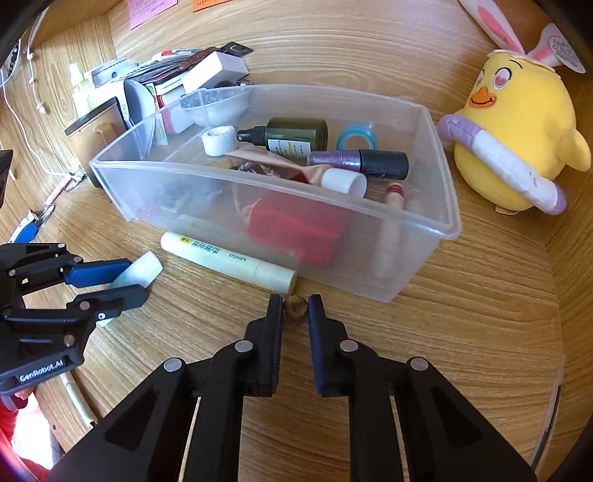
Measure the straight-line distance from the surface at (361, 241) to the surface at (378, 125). About 15.4cm.
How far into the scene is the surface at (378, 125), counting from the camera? About 18.4cm.
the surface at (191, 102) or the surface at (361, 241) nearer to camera The surface at (361, 241).
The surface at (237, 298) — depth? About 13.9cm.
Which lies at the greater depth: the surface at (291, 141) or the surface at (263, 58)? The surface at (263, 58).
